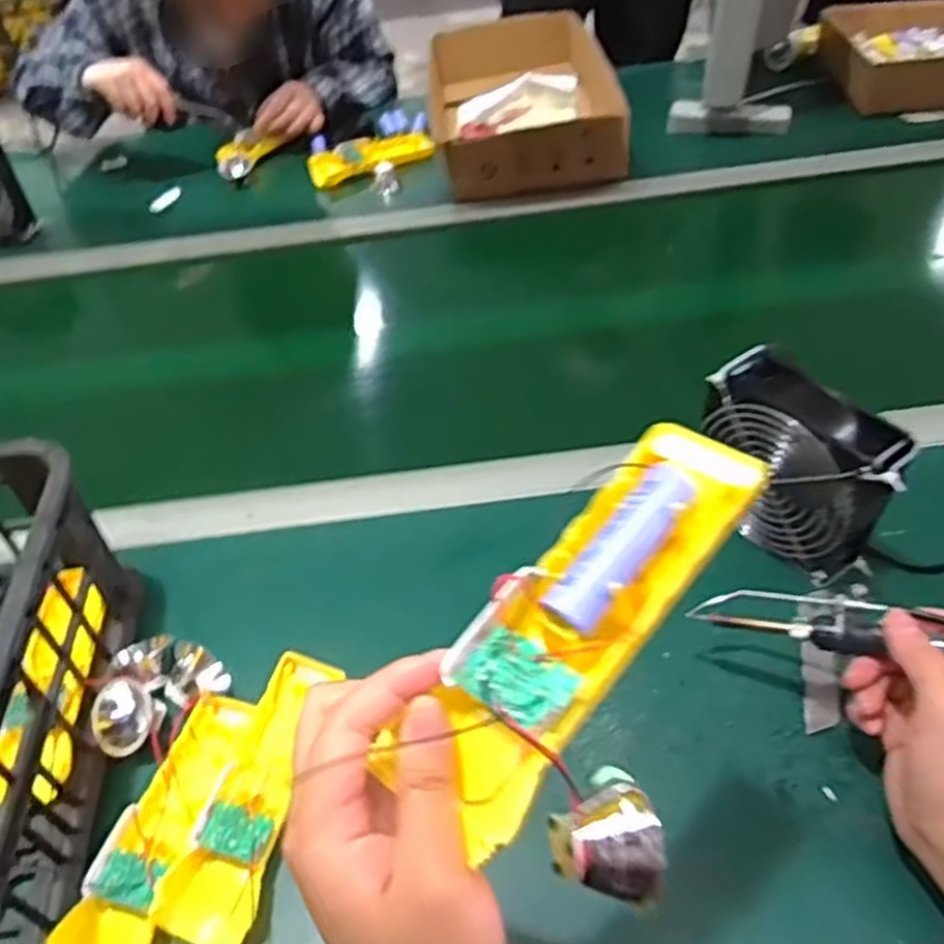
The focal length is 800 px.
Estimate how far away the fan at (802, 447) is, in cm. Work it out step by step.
Edges: (707, 377), (893, 496)
Real size: about 14.9 cm
Apparent size = sqrt((893 - 707)^2 + (496 - 377)^2) = 221 px
Distance = focal length * real size / apparent size = 800 * 14.9 / 221 = 53.9 cm
